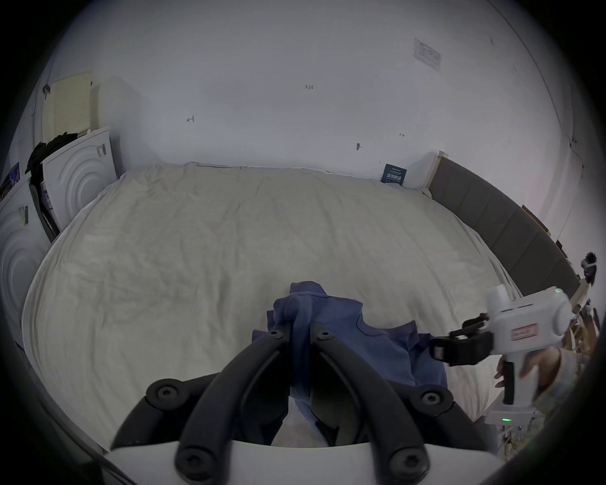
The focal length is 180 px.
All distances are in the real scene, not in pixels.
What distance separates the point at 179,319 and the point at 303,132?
3.233ft

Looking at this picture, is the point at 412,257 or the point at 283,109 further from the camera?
the point at 283,109

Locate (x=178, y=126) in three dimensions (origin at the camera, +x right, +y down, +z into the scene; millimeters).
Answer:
(-715, -674, 722)

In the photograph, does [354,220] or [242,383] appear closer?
[242,383]

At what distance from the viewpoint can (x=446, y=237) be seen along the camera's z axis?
1.933 ft

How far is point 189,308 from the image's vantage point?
0.840 ft

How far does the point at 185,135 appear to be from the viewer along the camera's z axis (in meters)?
0.768

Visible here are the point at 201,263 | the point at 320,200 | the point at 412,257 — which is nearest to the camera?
the point at 201,263

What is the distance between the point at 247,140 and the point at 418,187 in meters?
1.200

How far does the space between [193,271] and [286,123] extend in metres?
0.873

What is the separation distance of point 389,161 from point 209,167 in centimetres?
106.4

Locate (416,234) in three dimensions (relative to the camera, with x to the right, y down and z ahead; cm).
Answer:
(40.7, -3.3, 56.6)

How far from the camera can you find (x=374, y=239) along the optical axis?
49.5 centimetres

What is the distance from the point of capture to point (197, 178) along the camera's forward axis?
0.652m

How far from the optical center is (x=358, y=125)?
85.0 cm

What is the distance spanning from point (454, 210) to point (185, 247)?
49.02 inches

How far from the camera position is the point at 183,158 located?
85.1 centimetres

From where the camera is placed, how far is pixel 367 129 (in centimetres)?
86.4

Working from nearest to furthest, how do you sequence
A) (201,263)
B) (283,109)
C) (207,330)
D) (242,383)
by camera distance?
(242,383) < (207,330) < (201,263) < (283,109)

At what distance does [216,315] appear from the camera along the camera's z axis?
0.260m

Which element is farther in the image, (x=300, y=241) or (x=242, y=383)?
(x=300, y=241)

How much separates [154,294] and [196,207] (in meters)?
0.312

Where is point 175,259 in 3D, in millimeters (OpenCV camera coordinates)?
(-276, 34, 326)
